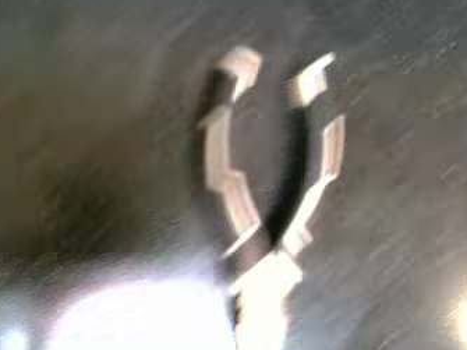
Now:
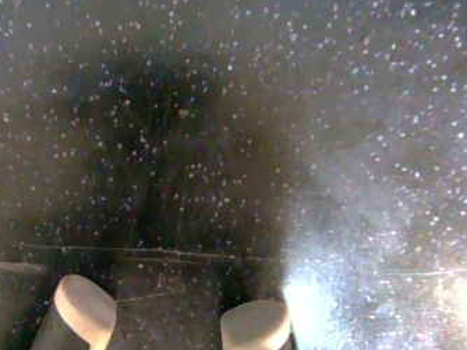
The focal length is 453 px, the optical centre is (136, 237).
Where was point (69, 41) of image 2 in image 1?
out of view
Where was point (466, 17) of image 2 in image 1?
out of view
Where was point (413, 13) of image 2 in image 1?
out of view
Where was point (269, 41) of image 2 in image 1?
out of view
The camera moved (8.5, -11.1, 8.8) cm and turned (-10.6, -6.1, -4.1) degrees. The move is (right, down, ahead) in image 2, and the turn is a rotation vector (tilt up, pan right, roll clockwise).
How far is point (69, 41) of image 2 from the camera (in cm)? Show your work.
Match in image 1: out of view, so can't triangulate
Estimated depth ≈ 7.8 cm
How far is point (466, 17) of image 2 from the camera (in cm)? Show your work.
Match in image 1: out of view, so can't triangulate
Estimated depth ≈ 7.9 cm
